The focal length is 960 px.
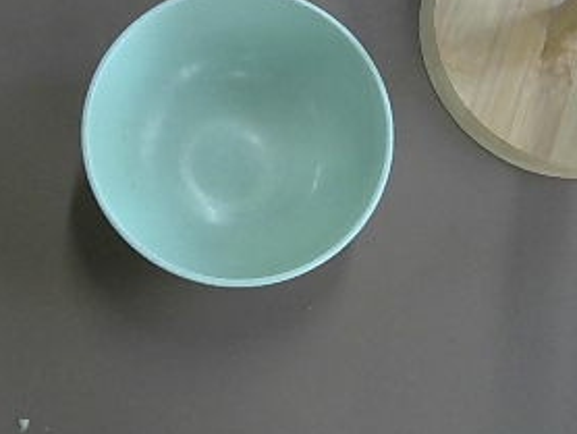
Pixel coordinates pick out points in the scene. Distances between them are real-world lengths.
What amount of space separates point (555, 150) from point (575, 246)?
4.8cm

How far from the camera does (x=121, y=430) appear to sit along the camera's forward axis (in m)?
0.44

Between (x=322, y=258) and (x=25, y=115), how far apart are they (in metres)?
0.17

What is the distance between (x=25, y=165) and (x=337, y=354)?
0.571 ft

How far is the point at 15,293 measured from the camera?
449mm

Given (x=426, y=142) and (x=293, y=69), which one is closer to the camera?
(x=293, y=69)

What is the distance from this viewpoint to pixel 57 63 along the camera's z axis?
46.8 centimetres

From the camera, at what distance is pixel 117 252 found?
456mm

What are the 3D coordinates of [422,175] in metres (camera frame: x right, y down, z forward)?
(0.066, -0.021, 0.475)

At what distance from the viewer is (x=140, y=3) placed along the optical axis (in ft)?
1.56

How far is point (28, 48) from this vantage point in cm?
46.8

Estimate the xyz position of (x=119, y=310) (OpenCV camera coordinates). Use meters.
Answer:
(-0.079, 0.044, 0.452)

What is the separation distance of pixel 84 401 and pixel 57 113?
0.453 ft

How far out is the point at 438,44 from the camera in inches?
18.69

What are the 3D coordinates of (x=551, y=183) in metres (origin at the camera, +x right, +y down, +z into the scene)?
(0.130, -0.017, 0.480)

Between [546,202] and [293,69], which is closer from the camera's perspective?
[293,69]

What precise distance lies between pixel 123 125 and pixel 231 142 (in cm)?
5.5

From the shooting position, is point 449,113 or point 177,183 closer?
point 177,183

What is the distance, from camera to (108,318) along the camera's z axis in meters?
0.45

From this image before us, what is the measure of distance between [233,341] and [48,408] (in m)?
0.09

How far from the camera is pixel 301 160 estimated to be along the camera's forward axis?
1.487ft
